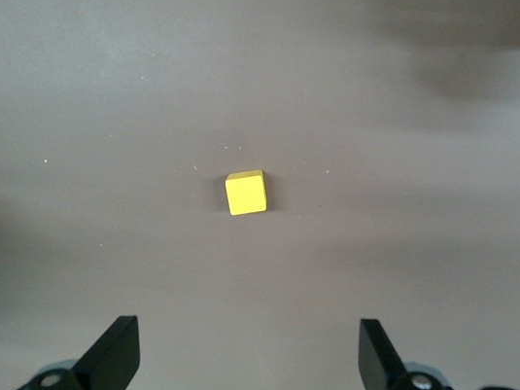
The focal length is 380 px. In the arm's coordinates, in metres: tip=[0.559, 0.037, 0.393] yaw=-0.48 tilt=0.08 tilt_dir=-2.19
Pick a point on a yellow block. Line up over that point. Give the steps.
Yellow block: pixel (246, 190)
Spot straight below the gripper: (270, 178)
Error right in the image ≈ -0.031 m
Error up in the image ≈ -0.007 m
Image right, in the arm's axes = (cos(yaw), sin(yaw)) = (cos(-0.48), sin(-0.48)) = (0.887, -0.462)
Image up, in the arm's axes = (-sin(yaw), cos(yaw)) = (0.462, 0.887)
Move = error right × image right + error up × image up = -0.031 × (0.887, -0.462) + (-0.007) × (0.462, 0.887) = (-0.031, 0.008) m
Goal = tip + move = (0.559, 0.037) + (-0.031, 0.008) = (0.528, 0.045) m
Length of the move = √((-0.031)² + 0.008²) = 0.032 m
Lined up before the move (within 0.02 m)? 0.032 ≥ 0.02, so no
